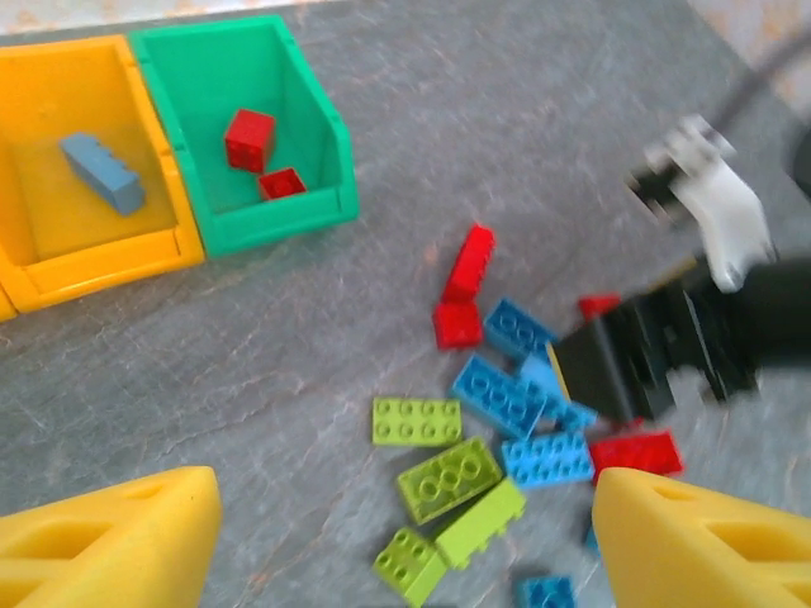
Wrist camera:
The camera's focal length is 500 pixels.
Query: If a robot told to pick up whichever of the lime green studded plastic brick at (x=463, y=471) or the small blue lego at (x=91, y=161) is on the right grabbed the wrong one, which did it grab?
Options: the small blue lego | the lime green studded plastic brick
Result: the small blue lego
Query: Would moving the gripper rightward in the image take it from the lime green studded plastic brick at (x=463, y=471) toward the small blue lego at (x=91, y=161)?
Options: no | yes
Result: no
